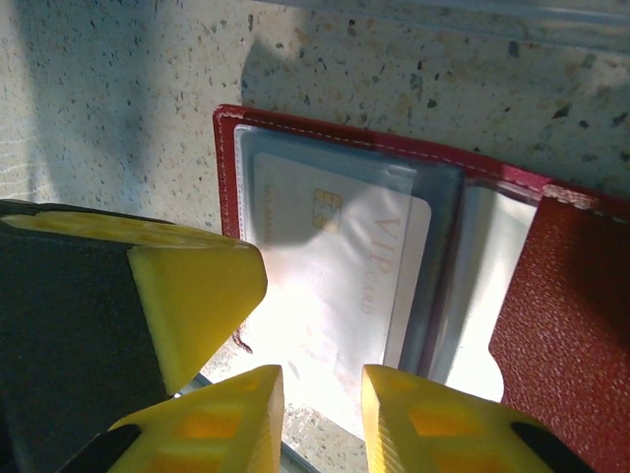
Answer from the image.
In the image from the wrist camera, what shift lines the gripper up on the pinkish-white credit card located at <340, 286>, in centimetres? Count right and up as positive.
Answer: 0.5, 1.2
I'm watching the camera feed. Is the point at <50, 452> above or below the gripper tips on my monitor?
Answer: below
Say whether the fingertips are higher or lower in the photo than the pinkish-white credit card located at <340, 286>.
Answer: lower
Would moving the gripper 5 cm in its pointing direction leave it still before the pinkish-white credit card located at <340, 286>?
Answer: no
